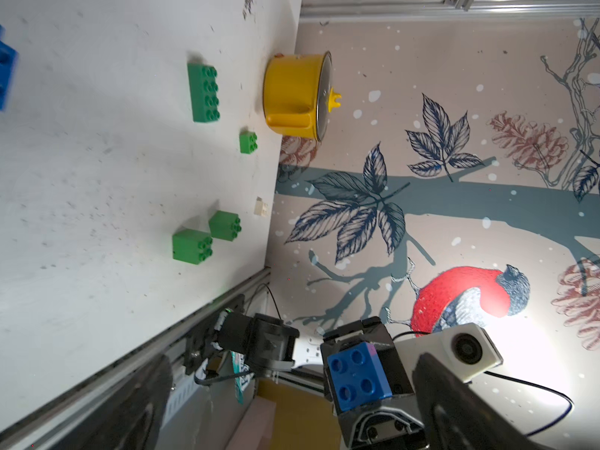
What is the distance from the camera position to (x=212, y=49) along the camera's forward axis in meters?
0.34

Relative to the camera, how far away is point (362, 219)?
714 mm

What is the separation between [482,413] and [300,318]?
2.468ft

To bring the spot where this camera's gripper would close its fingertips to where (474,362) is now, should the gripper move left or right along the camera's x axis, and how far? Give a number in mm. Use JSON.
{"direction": "right", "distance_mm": 144}

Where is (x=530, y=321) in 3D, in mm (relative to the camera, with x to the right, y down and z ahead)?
(552, 217, 630)

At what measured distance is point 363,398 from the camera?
0.17 m

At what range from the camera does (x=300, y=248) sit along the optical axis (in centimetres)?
76.9

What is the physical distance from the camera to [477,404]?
0.07 metres

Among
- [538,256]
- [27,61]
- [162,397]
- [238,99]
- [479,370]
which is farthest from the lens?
[538,256]

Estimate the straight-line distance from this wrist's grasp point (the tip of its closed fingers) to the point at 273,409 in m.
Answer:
0.87

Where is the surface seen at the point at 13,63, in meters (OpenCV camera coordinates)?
(-0.151, -0.080, 0.126)

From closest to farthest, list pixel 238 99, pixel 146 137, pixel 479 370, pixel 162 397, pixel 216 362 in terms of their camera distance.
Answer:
pixel 162 397, pixel 479 370, pixel 146 137, pixel 238 99, pixel 216 362

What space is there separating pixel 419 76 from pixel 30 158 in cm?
77.5

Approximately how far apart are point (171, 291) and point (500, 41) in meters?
0.89

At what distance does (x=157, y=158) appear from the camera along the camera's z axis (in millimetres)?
281

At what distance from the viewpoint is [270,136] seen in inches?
23.93

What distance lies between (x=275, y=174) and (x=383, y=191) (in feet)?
0.98

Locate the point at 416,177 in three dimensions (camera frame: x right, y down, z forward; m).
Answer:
(0.302, -0.117, 0.670)

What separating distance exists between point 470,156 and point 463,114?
0.10 m

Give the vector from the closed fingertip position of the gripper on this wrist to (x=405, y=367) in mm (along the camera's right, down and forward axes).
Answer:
(99, 73, 141)

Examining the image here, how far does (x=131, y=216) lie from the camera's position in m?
0.26

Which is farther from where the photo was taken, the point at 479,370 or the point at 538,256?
the point at 538,256

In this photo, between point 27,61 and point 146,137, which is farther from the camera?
point 146,137

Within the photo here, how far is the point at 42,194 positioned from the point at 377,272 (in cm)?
68.5

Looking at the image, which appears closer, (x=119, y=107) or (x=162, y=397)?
(x=162, y=397)

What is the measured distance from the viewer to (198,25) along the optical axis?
0.31 meters

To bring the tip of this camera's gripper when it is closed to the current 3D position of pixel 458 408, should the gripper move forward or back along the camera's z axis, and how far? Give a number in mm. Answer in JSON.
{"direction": "back", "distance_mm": 23}
